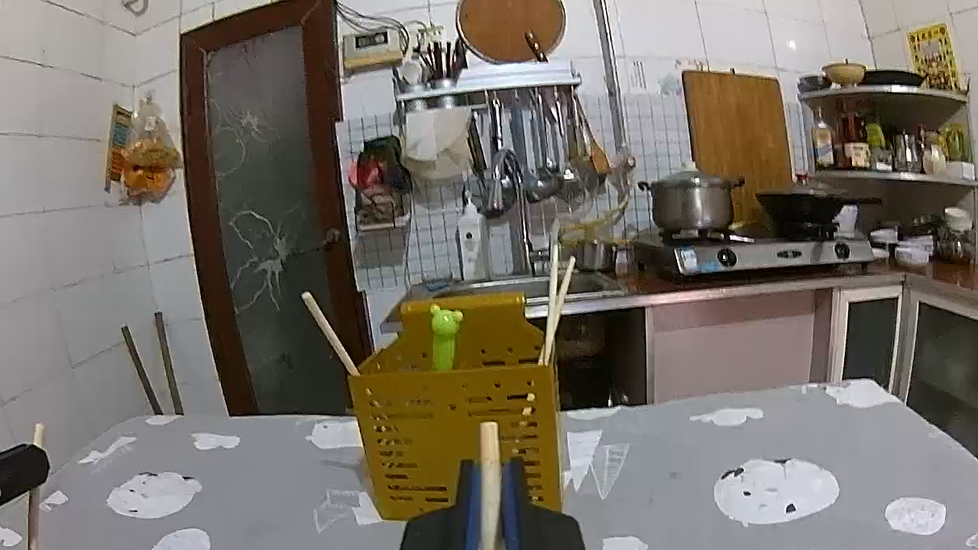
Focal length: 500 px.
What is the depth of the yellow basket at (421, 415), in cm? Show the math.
True size ≈ 15.1 cm
Opposite edges: (355, 412), (557, 399)
Size in pixels = √((557 - 355)² + (412 - 399)²) = 202 px
Depth = focal length × true size / size in pixels = 500 × 15.1 / 202 = 37.4 cm
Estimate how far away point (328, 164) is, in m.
1.553
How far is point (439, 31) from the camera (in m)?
1.426
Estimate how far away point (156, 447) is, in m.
0.529
